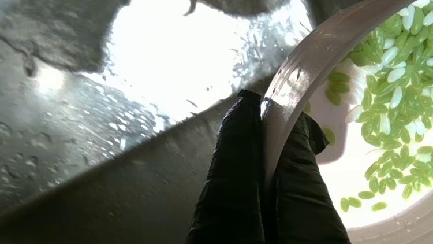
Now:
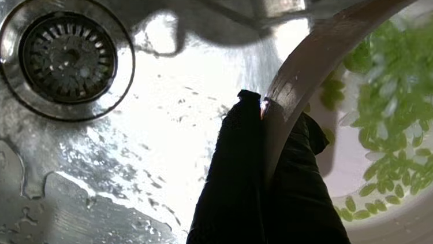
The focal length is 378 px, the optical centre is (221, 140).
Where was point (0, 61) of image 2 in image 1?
out of view
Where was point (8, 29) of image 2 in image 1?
out of view
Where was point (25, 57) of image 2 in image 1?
out of view
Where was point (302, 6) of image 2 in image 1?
out of view
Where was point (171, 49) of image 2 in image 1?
out of view
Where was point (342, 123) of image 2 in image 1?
moved
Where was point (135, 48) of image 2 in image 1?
out of view
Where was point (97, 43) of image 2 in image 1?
out of view
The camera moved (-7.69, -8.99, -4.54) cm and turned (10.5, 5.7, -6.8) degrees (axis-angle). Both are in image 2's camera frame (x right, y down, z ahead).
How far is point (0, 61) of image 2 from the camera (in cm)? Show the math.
Same point in image 1: out of view, so can't triangulate
Estimated depth ≈ 32.3 cm
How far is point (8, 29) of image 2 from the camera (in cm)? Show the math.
Same point in image 1: out of view, so can't triangulate
Estimated depth ≈ 31.6 cm
